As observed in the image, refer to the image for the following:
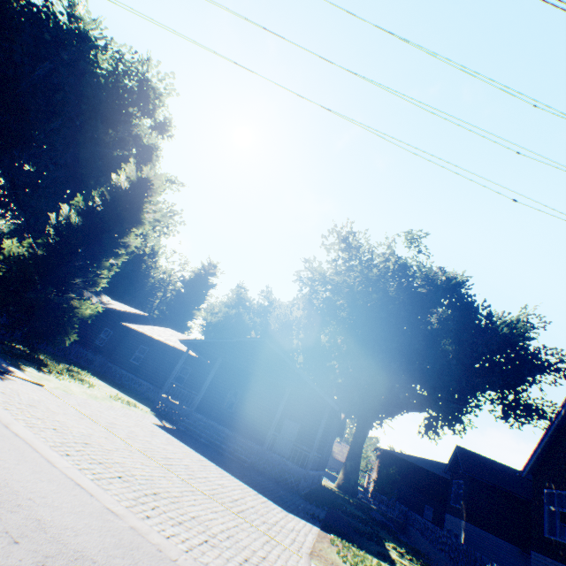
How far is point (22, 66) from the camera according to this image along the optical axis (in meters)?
26.1

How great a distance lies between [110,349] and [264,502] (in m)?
24.7

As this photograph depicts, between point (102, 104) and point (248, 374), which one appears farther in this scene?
point (102, 104)

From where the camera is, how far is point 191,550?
429 cm

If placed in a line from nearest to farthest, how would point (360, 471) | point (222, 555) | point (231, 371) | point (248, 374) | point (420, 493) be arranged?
point (222, 555) < point (248, 374) < point (231, 371) < point (420, 493) < point (360, 471)

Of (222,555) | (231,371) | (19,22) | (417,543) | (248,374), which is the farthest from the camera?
(19,22)

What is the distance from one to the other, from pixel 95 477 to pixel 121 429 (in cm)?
507

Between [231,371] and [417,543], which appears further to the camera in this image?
[417,543]

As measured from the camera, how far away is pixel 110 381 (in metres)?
22.4

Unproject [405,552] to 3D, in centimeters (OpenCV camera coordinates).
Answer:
(576, 1266, 1330)

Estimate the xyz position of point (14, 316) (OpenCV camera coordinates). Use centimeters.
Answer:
(-1440, 178, 1519)

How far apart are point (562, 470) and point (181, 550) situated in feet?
62.1

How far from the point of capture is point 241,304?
249 ft

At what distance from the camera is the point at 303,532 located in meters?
8.23

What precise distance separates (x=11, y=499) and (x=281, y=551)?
16.9 feet

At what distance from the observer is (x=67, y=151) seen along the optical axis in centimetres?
3038

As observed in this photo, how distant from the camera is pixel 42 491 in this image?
3932 mm

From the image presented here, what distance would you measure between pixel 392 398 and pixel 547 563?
1865 centimetres

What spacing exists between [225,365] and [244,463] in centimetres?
774

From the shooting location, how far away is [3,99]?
24.8m

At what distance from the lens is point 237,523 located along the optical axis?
20.8ft

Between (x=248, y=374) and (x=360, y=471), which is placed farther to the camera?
(x=360, y=471)

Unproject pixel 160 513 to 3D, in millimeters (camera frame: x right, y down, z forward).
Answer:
(-2147, 4039, 4961)
